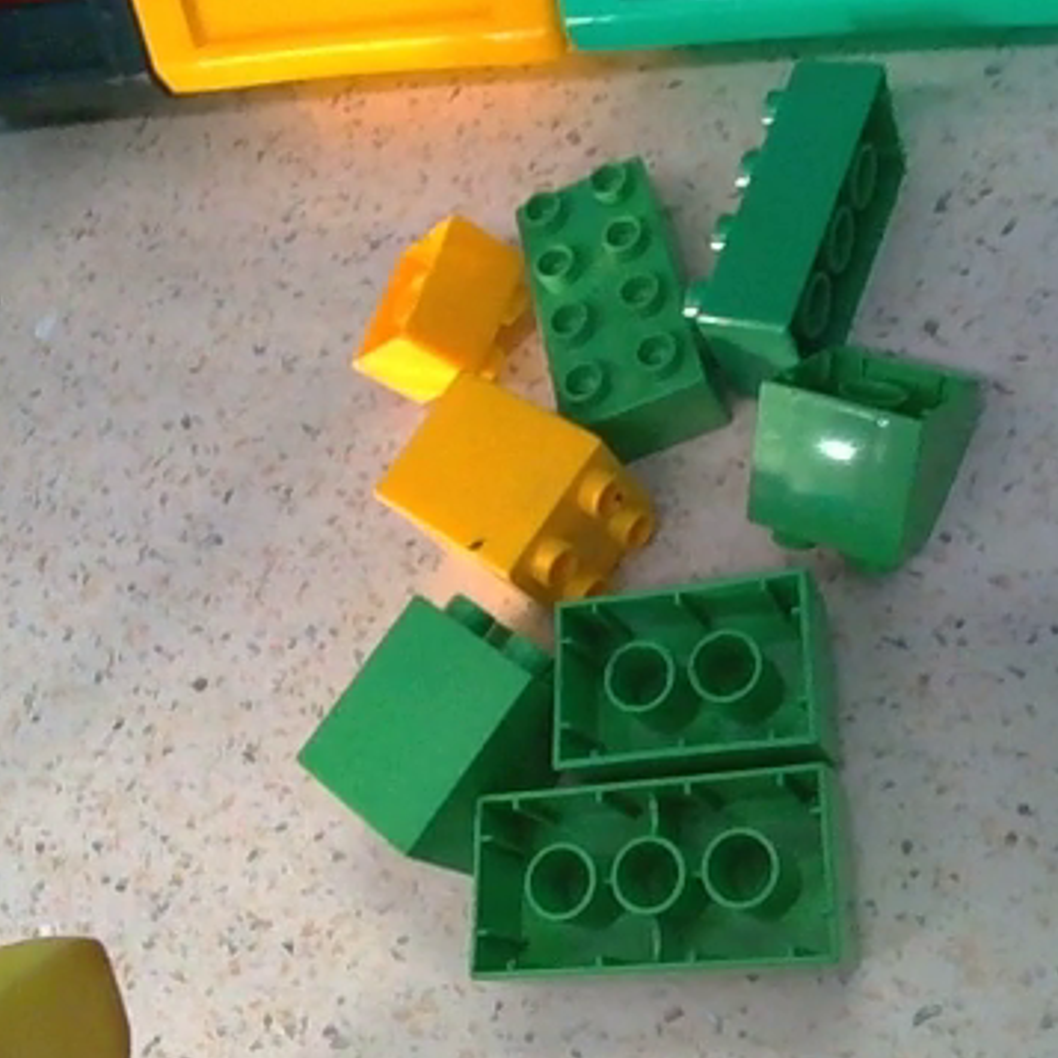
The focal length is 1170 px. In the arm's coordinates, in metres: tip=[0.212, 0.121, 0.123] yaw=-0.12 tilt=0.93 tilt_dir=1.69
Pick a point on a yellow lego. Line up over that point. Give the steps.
Yellow lego: pixel (526, 493)
Going straight down, the gripper lands at: (907, 1046)
Offset right in the picture ≈ -0.058 m
Offset up in the picture ≈ 0.097 m
Picture right, in the arm's axes = (cos(yaw), sin(yaw)) = (cos(-0.12), sin(-0.12)) = (0.993, -0.120)
Picture up, in the arm's axes = (-sin(yaw), cos(yaw)) = (0.120, 0.993)
Move = offset right * picture right + offset up * picture up = -0.058 * (0.993, -0.120) + 0.097 * (0.120, 0.993) = (-0.046, 0.103) m
Goal = tip + move = (0.212, 0.121) + (-0.046, 0.103) = (0.166, 0.224) m
Distance to move = sqrt((-0.046)^2 + 0.103^2) = 0.113 m
Already lined up (within 0.02 m)? 0.113 >= 0.02, so no
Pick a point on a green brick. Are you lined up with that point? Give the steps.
Green brick: pixel (683, 872)
Going straight down, the gripper lands at: (907, 1046)
Offset right in the picture ≈ -0.032 m
Offset up in the picture ≈ 0.027 m
Picture right, in the arm's axes = (cos(yaw), sin(yaw)) = (cos(-0.12), sin(-0.12)) = (0.993, -0.120)
Picture up, in the arm's axes = (-sin(yaw), cos(yaw)) = (0.120, 0.993)
Move = offset right * picture right + offset up * picture up = -0.032 * (0.993, -0.120) + 0.027 * (0.120, 0.993) = (-0.029, 0.031) m
Goal = tip + move = (0.212, 0.121) + (-0.029, 0.031) = (0.183, 0.152) m
Distance to move = sqrt((-0.029)^2 + 0.031^2) = 0.042 m
Lined up (within 0.02 m)? 0.042 >= 0.02, so no
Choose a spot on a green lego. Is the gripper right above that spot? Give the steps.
Green lego: pixel (629, 368)
Going straight down, the gripper lands at: (907, 1046)
Offset right in the picture ≈ -0.042 m
Offset up in the picture ≈ 0.129 m
Picture right, in the arm's axes = (cos(yaw), sin(yaw)) = (cos(-0.12), sin(-0.12)) = (0.993, -0.120)
Picture up, in the arm's axes = (-sin(yaw), cos(yaw)) = (0.120, 0.993)
Move = offset right * picture right + offset up * picture up = -0.042 * (0.993, -0.120) + 0.129 * (0.120, 0.993) = (-0.026, 0.133) m
Goal = tip + move = (0.212, 0.121) + (-0.026, 0.133) = (0.186, 0.254) m
Distance to move = sqrt((-0.026)^2 + 0.133^2) = 0.136 m
Lined up (within 0.02 m)? 0.136 >= 0.02, so no
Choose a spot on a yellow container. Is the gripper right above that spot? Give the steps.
Yellow container: pixel (241, 7)
Going straight down, the gripper lands at: (907, 1046)
Offset right in the picture ≈ -0.138 m
Offset up in the picture ≈ 0.243 m
Picture right, in the arm's axes = (cos(yaw), sin(yaw)) = (cos(-0.12), sin(-0.12)) = (0.993, -0.120)
Picture up, in the arm's axes = (-sin(yaw), cos(yaw)) = (0.120, 0.993)
Move = offset right * picture right + offset up * picture up = -0.138 * (0.993, -0.120) + 0.243 * (0.120, 0.993) = (-0.108, 0.258) m
Goal = tip + move = (0.212, 0.121) + (-0.108, 0.258) = (0.104, 0.379) m
Distance to move = sqrt((-0.108)^2 + 0.258^2) = 0.280 m
Lined up (within 0.02 m)? 0.280 >= 0.02, so no
